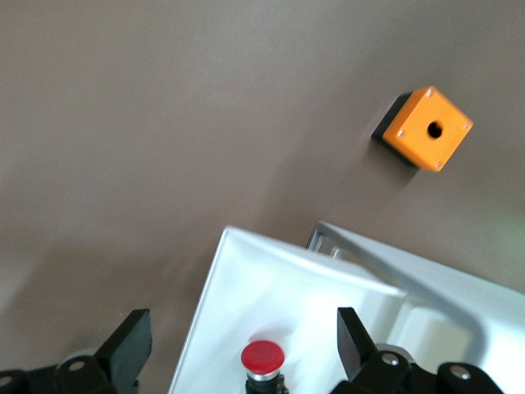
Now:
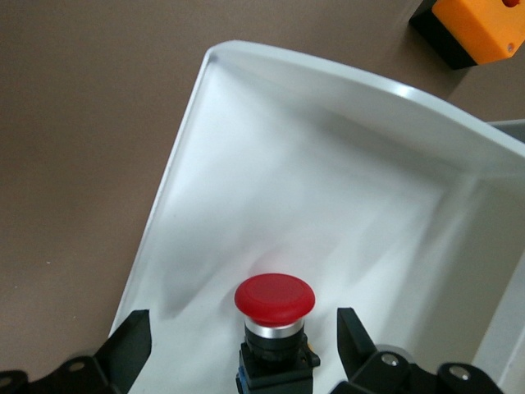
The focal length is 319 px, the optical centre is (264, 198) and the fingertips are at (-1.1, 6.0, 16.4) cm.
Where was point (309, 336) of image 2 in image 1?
[286, 376]
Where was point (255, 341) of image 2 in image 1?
[252, 382]
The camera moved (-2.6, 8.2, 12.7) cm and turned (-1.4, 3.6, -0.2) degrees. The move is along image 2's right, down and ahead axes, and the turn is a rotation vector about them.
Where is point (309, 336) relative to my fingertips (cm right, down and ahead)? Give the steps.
Same point in image 1: (286, 376)
Lens distortion: small
Without the rotation = (286, 376) rotated by (1.4, -3.6, 0.2) degrees = (265, 366)
Shift in x = 265 - 309 = -44 px
Pixels from centre = 265 - 264 = 1 px
Depth = (focal length * move right - pixels from centre * move ahead) / shift = (319 * (-2.6) - 1 * 12.7) / (-44) = (-829.4 - 12.7) / (-44) = -842.1 / (-44) = 19.1 cm
Right of the camera = (x - centre x) * depth / focal length = (309 - 264) * 19.1 / 319 = 2.7 cm
Down from the camera = (y - centre y) * depth / focal length = (336 - 198) * 19.1 / 319 = 8.3 cm
Offset = (right, down, depth) - fingertips = (2.7, 8.3, 19.1) - (-1.1, 6.0, 16.4) = (3.8, 2.3, 2.7) cm
Between the fingers? no
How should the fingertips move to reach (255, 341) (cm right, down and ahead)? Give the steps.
Same point in image 1: (252, 382)
Lens distortion: small, but the point shifts too little to triangulate reliably
Depth: about 15.3 cm
Right of the camera = (x - centre x) * depth / focal length = (255 - 264) * 15.3 / 319 = -0.4 cm
Down from the camera = (y - centre y) * depth / focal length = (341 - 198) * 15.3 / 319 = 6.9 cm
Offset = (right, down, depth) - fingertips = (-0.4, 6.9, 15.3) - (-1.1, 6.0, 16.4) = (0.7, 0.9, -1.1) cm
Between the fingers? yes
